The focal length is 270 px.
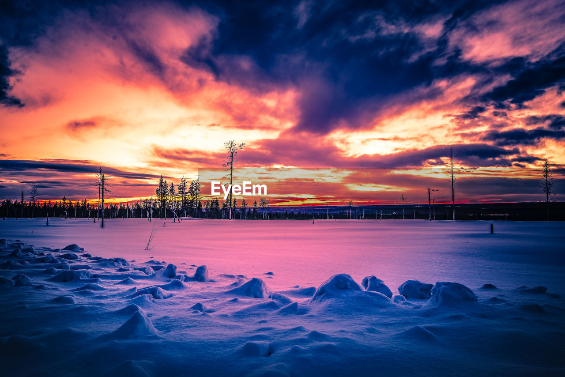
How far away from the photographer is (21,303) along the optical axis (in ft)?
11.0

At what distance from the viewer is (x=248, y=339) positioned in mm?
2508

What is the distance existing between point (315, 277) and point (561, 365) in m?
4.44

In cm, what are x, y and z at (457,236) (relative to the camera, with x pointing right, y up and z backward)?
(1202, -330, -1839)

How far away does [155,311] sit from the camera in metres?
3.30

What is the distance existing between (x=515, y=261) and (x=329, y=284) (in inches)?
328

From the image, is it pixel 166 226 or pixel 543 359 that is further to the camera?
pixel 166 226

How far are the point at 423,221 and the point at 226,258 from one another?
4782cm

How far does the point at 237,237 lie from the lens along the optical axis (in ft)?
59.3

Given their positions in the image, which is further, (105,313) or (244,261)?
(244,261)

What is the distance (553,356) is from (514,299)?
177cm

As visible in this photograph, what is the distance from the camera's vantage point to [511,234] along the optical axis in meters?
19.2

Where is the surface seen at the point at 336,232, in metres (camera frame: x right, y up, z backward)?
(4.75, -3.89, -23.44)

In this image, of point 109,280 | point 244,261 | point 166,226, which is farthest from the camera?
point 166,226

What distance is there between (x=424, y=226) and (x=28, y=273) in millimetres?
36034

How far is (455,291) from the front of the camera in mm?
3428

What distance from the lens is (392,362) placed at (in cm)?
208

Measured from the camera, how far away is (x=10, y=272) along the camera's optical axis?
4934mm

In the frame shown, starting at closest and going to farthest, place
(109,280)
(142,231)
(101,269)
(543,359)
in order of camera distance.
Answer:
(543,359) → (109,280) → (101,269) → (142,231)

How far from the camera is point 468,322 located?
2844 mm

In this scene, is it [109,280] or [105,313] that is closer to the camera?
[105,313]

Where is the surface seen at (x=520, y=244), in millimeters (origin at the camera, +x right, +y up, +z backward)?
(11357, -2684, -12734)

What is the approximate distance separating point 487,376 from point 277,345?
1.60 meters
